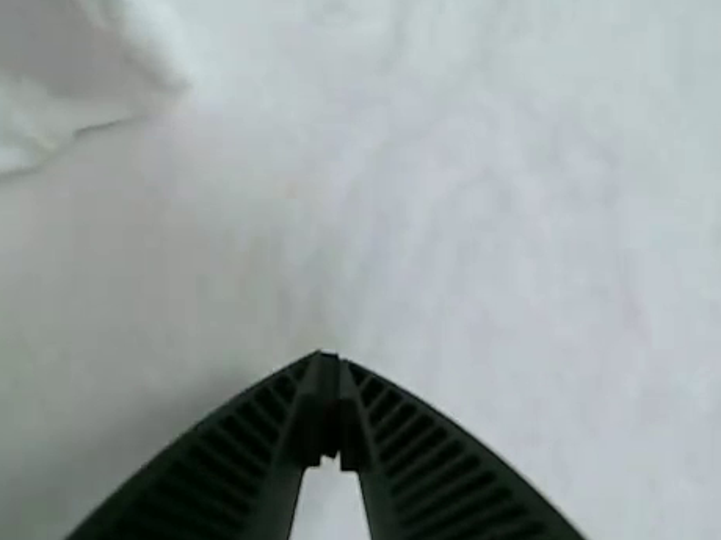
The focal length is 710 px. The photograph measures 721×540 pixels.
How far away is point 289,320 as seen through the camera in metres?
0.15

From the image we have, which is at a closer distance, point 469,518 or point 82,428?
point 469,518

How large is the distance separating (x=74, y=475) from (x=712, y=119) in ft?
0.50

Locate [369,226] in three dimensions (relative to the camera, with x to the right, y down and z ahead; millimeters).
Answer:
(2, -9, 150)

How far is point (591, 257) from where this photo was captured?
5.80 inches

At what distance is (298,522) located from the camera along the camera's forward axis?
141 mm

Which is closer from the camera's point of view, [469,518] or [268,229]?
[469,518]

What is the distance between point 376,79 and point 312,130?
18 millimetres

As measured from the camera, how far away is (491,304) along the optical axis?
0.481ft

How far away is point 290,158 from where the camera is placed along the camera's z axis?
6.00 inches

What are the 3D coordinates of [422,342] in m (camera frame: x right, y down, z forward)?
(0.013, 0.015, 0.146)

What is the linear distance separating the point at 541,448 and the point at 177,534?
81mm

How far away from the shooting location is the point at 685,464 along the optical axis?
14.1cm

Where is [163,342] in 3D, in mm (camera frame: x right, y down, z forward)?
(-41, 15, 148)

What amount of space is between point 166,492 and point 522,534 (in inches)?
1.81

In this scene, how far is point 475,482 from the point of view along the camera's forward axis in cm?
9.4

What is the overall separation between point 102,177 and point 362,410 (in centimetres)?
8.1

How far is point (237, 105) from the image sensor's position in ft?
0.51

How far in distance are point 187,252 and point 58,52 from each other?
45mm

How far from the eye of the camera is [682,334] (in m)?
0.14
